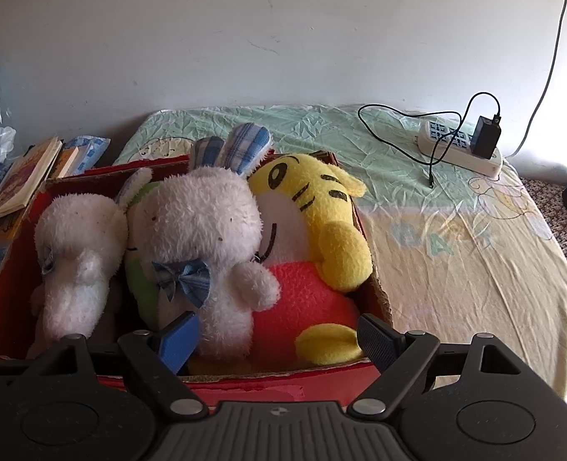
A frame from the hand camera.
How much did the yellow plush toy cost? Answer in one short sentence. The photo can't show what the yellow plush toy cost.
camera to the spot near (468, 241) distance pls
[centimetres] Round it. About 37 cm.
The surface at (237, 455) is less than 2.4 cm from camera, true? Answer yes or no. No.
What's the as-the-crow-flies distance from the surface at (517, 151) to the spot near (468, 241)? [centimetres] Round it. About 55 cm.
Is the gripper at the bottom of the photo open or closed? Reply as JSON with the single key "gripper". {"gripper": "open"}
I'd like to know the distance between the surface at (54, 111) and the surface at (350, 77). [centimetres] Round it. About 71 cm.
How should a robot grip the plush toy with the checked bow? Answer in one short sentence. Grip it gently around its soft body and avoid pulling on the bow or ears.
